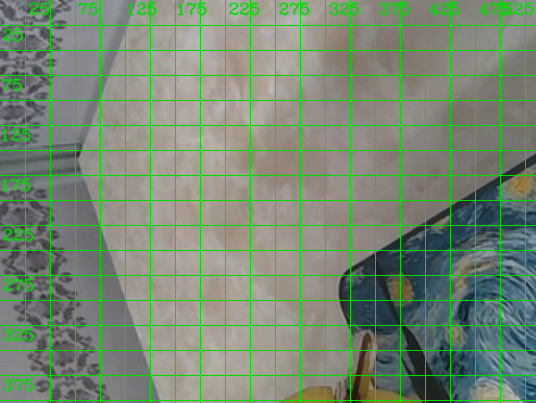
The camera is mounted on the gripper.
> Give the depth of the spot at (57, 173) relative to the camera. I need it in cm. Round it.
81 cm
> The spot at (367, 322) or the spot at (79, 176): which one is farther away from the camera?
the spot at (79, 176)
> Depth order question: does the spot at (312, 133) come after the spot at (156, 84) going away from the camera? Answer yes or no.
no
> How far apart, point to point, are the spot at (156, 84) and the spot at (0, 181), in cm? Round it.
34 cm
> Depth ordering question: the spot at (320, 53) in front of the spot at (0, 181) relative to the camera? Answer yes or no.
yes
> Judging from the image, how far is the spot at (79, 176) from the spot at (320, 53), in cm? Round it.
55 cm
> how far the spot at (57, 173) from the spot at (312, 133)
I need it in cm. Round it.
53 cm
